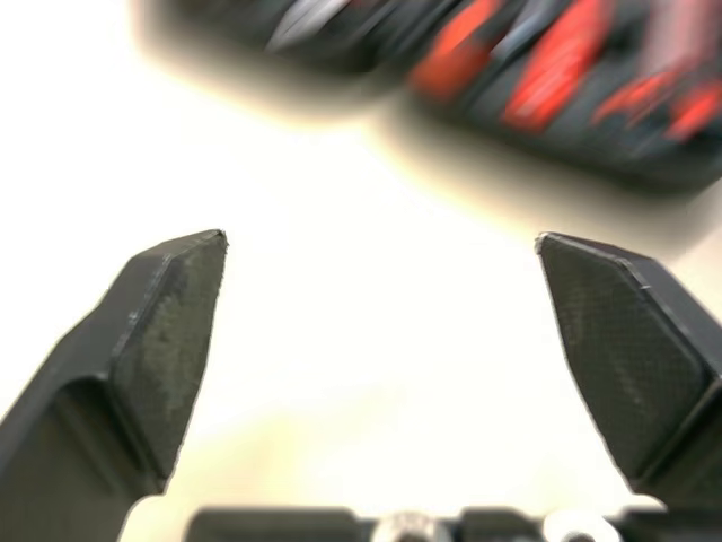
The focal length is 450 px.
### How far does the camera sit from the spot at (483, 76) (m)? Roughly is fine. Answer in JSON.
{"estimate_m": 0.19}

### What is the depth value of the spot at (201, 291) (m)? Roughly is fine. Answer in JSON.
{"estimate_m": 0.08}

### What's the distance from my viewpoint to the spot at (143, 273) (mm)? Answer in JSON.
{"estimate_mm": 67}

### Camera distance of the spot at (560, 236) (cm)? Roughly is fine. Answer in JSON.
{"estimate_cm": 9}

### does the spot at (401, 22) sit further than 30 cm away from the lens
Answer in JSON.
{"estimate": false}

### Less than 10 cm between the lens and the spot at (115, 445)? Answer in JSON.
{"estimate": true}

